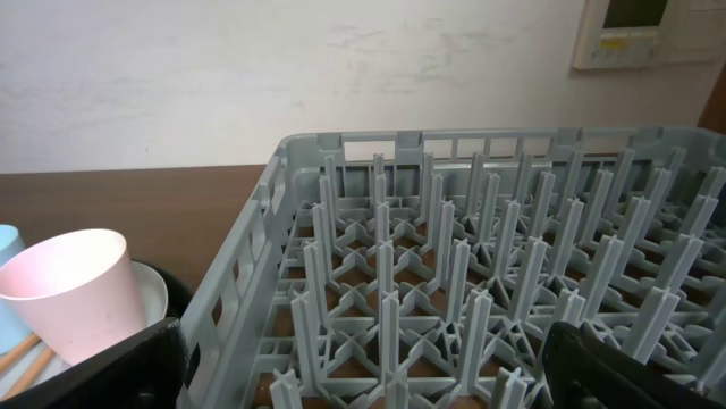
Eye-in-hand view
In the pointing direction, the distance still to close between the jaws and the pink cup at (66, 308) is 4.5 in.
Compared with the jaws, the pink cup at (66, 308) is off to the left.
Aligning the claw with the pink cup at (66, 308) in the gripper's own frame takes 7.5 in left and 3.5 in down.
